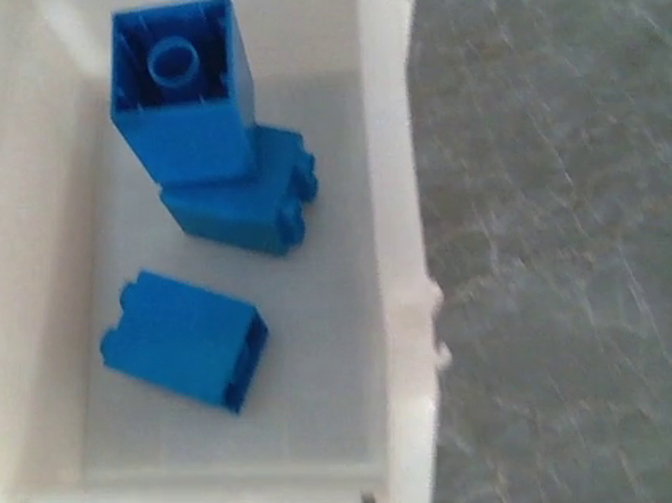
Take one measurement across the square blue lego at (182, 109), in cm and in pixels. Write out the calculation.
Actual span ≈ 4.9 cm
Edges: (171, 4), (191, 182)
Apparent span = sqrt((191 - 171)^2 + (182 - 4)^2) = 179 px
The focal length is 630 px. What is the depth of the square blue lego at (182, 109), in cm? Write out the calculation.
Distance from the camera = focal length * actual span / apparent span = 630 * 4.9 / 179 = 17.2 cm
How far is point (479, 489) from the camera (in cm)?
19.4
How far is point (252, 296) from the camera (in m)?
0.219
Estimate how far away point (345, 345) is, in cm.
20.9
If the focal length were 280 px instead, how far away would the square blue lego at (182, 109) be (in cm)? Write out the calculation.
Distance from the camera = focal length * actual span / apparent span = 280 * 4.9 / 179 = 7.7 cm
